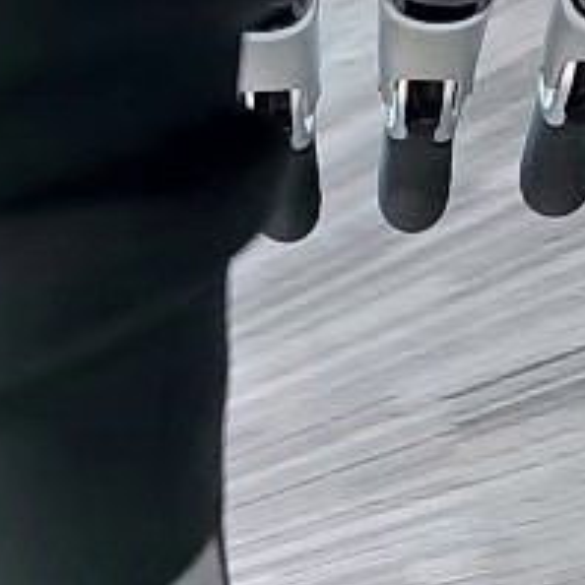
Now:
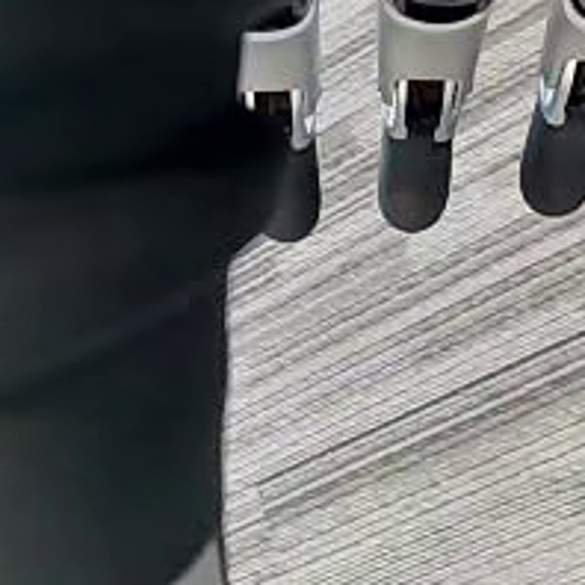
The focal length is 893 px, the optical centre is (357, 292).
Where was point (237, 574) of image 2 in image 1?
[419, 475]
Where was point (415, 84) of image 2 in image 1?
on the gripper
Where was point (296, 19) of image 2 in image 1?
on the gripper
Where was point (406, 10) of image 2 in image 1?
on the gripper
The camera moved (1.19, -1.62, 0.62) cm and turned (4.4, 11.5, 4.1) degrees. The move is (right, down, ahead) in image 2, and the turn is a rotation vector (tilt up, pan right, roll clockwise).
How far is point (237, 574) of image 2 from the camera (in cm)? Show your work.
Same point in image 1: (419, 475)
Lens distortion: small
With the camera's turn undone = (419, 475) rotated by (-4.4, -11.5, -4.1) degrees = (254, 550)
Parallax in y = 550 − 574 = -24 px
Pixels from centre = 550 − 292 = 258 px
Depth = (focal length × move down − pixels from centre × move ahead) / parallax = (893 × (-1.62) − 258 × 0.62) / (-24) = (-1446.66 − 159.96) / (-24) = -1606.62 / (-24) = 66.9 cm
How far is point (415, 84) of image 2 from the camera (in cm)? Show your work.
Same point in image 1: it moves with the camera, so can't triangulate
Depth ≈ 15.9 cm
